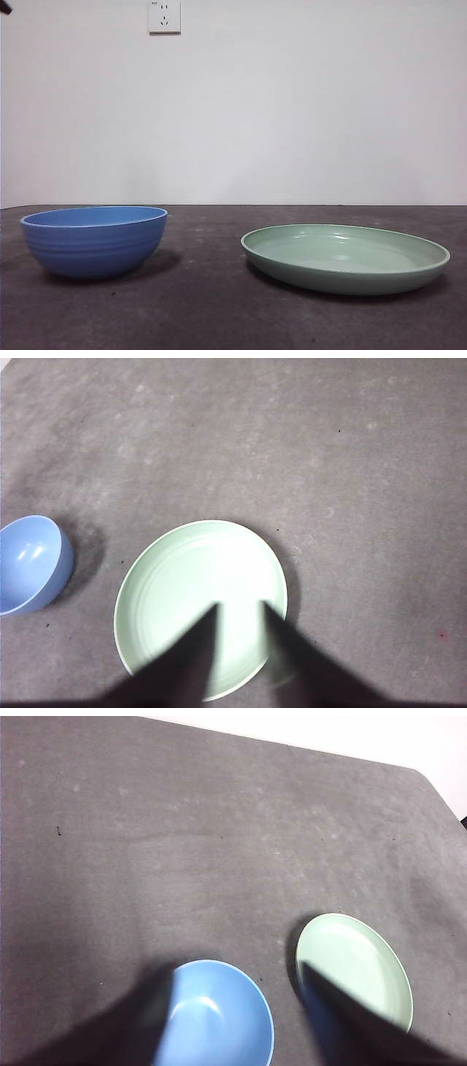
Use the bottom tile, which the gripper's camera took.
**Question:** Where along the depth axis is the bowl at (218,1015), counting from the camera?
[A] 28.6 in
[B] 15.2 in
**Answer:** B

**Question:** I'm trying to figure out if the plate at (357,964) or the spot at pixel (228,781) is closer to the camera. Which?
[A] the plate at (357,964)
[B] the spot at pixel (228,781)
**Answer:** A

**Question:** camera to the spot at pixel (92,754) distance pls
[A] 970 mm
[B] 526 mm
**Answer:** B

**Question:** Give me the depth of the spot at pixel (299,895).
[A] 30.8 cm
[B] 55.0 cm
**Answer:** B

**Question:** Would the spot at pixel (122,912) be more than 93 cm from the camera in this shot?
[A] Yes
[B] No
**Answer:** B

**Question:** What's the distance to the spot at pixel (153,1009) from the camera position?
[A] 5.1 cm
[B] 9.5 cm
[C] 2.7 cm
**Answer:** B

